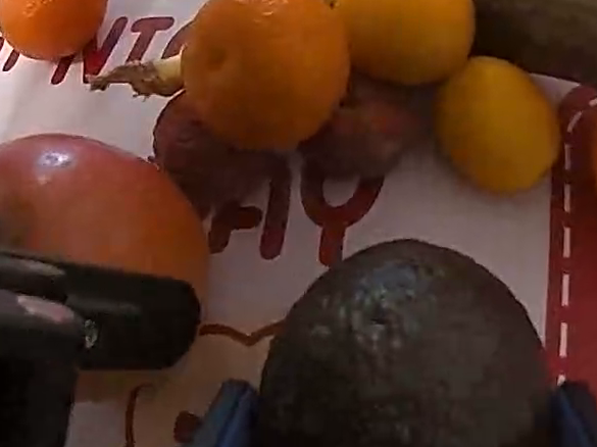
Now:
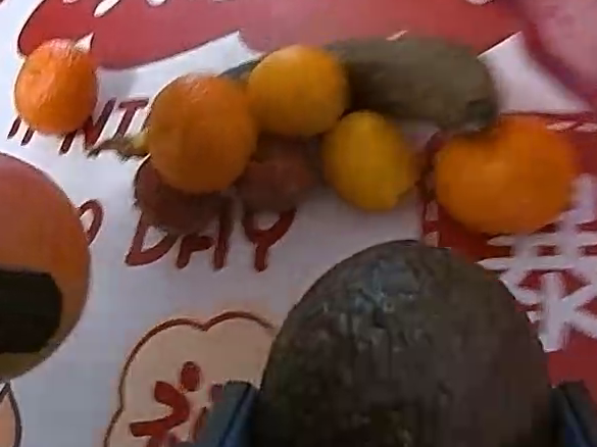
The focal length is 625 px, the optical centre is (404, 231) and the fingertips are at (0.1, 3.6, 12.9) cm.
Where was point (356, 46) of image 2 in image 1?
out of view
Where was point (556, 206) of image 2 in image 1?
out of view
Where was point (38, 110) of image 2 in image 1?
[25, 26]
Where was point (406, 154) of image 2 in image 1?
[550, 121]
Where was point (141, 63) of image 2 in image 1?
out of view
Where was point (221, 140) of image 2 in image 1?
[304, 74]
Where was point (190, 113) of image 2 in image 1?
[258, 34]
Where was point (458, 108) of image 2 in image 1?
out of view
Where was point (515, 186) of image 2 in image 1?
out of view
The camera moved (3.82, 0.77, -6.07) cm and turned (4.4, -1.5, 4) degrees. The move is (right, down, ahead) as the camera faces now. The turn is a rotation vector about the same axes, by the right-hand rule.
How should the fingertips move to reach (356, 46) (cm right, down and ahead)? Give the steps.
Match in image 1: out of view, so can't triangulate
Depth ≈ 22.4 cm
Right of the camera ≈ -1.8 cm
Down from the camera ≈ -6.9 cm
From the fingertips = (right, down, depth) - fingertips = (-1.8, -6.9, 22.4) - (0.1, 3.6, 12.9) = (-1.9, -10.5, 9.5) cm
Would closing now pinch that exact spot? no
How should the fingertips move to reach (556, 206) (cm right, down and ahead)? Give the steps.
Match in image 1: out of view, so can't triangulate
Depth ≈ 19.5 cm
Right of the camera = (x - centre x) · depth / focal length = (556 - 404) · 19.5 / 625 = 4.7 cm
Down from the camera = (y - centre y) · depth / focal length = (206 - 231) · 19.5 / 625 = -0.8 cm
From the fingertips = (right, down, depth) - fingertips = (4.7, -0.8, 19.5) - (0.1, 3.6, 12.9) = (4.6, -4.4, 6.6) cm
Would closing now pinch that exact spot? no
